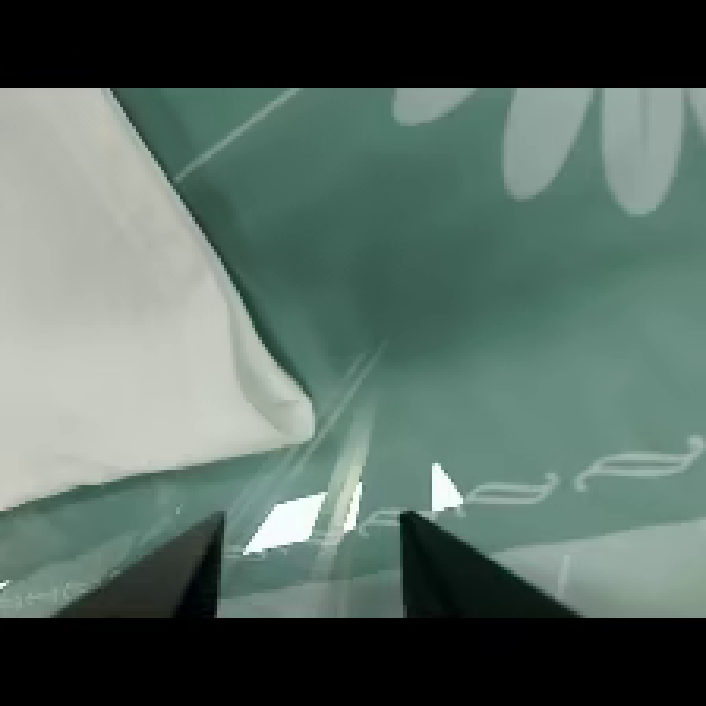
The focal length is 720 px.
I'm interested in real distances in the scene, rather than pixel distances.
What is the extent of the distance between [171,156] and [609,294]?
0.382 ft

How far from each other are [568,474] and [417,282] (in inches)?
2.73

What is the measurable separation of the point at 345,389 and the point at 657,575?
0.343ft

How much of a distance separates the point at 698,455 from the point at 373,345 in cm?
8.7

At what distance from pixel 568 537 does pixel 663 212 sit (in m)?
0.101

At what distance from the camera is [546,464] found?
0.202 m

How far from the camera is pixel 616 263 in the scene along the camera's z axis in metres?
0.163

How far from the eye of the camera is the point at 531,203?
163 millimetres

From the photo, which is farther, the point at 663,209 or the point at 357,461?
the point at 357,461

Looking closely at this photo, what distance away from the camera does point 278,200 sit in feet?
0.616

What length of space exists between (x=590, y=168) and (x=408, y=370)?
0.071 m

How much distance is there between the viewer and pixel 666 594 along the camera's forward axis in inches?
8.35

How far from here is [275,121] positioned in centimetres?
17.6

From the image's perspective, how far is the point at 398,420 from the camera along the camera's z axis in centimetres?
21.3

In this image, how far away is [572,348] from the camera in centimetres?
17.9

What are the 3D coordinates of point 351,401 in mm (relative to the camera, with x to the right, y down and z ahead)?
(13, 3, 216)

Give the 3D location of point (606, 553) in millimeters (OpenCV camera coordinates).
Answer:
(88, 47, 212)

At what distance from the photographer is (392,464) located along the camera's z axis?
224mm

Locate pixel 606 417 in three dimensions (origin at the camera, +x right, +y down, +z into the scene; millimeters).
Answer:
(77, 7, 186)
